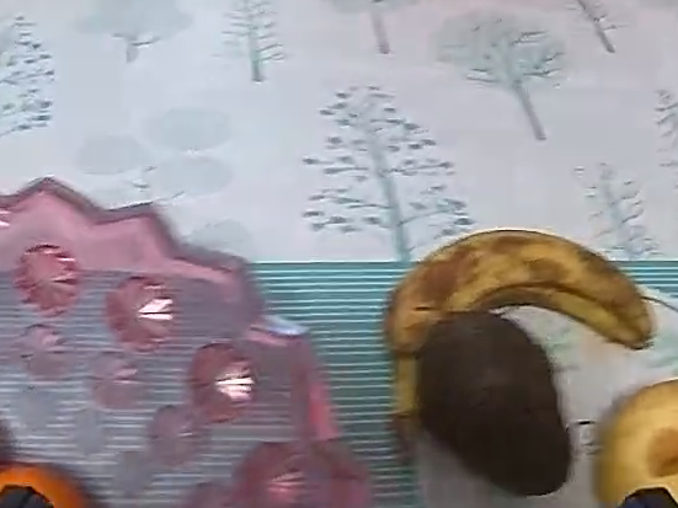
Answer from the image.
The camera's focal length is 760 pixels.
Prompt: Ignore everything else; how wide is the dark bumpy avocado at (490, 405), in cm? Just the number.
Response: 5.4

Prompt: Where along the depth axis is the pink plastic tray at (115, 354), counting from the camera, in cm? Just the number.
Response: 29.4

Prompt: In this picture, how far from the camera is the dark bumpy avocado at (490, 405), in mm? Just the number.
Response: 280

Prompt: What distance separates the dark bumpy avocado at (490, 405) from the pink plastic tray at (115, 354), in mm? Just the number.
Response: 148

